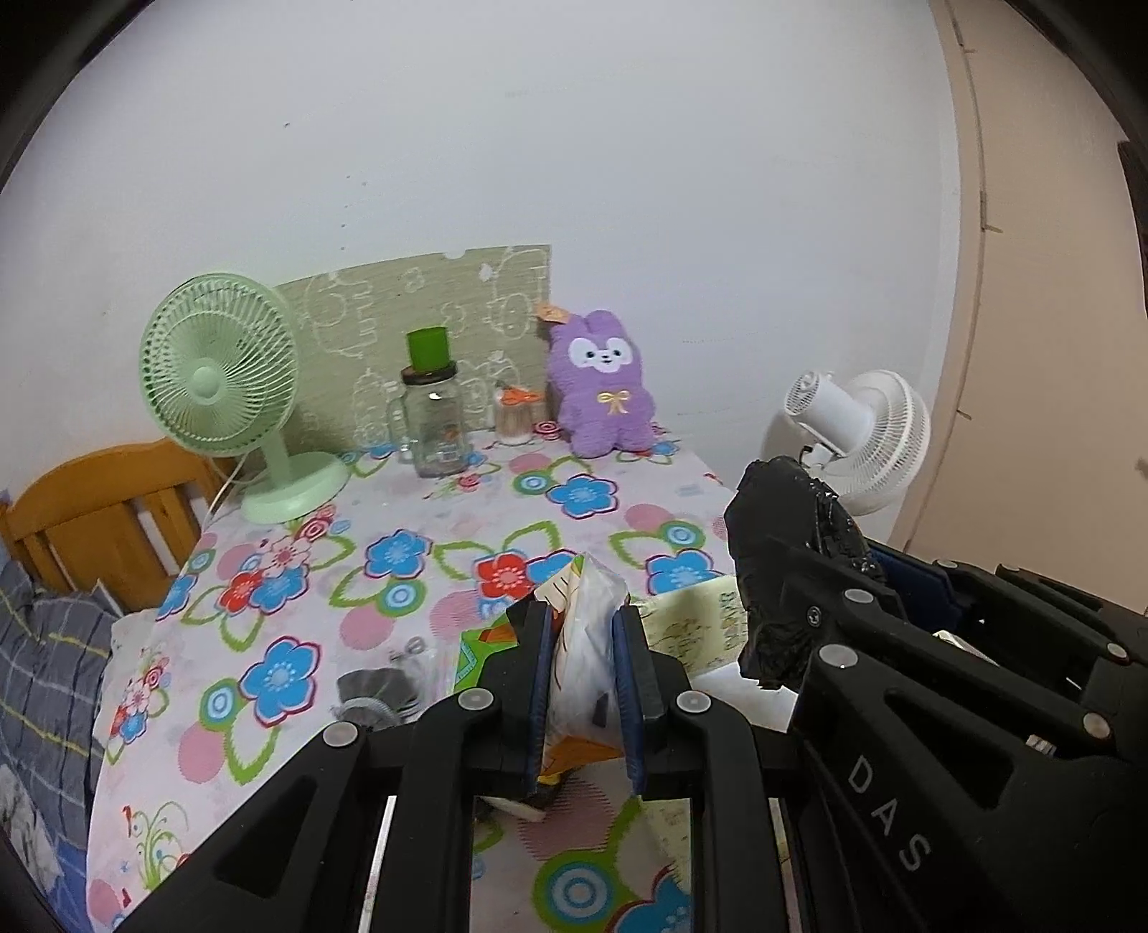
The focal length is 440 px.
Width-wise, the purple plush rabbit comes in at 11.9 cm.
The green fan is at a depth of 31.2 cm.
